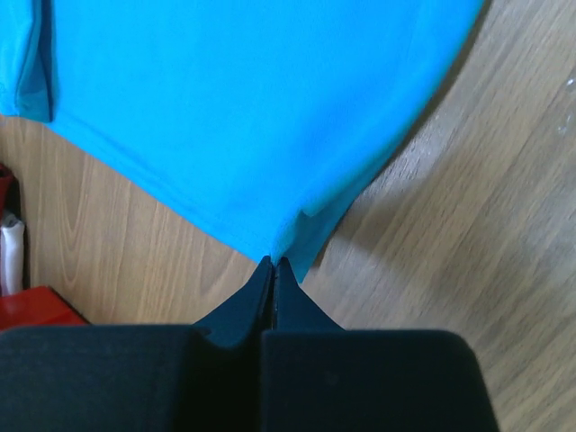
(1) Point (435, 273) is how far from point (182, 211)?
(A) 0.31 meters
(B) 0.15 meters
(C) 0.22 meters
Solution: (B)
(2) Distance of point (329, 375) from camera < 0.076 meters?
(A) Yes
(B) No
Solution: (A)
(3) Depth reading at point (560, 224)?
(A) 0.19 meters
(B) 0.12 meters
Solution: (B)
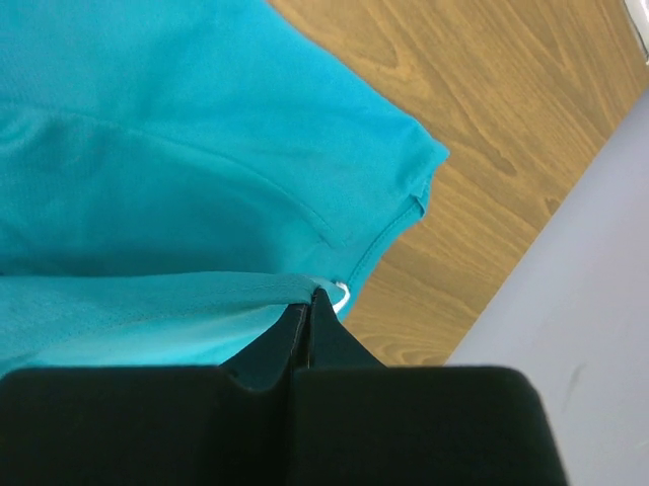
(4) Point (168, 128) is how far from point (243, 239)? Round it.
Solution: 0.07 meters.
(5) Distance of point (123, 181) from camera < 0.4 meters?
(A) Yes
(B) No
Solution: (A)
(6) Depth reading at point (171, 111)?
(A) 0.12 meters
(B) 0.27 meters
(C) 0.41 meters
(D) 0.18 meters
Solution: (D)
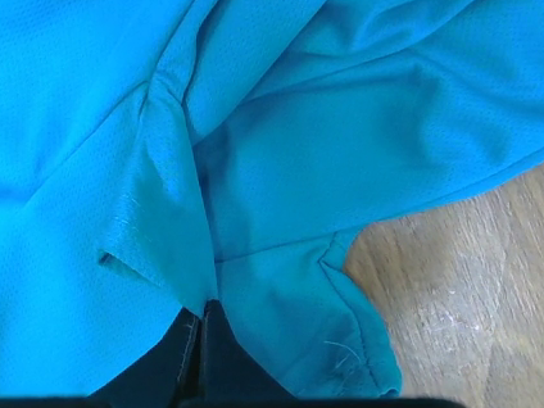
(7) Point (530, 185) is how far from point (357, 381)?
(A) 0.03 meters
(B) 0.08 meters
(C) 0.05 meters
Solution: (B)
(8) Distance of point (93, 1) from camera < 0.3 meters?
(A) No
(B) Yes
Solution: (B)
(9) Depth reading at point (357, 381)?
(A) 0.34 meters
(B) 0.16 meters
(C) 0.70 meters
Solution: (B)
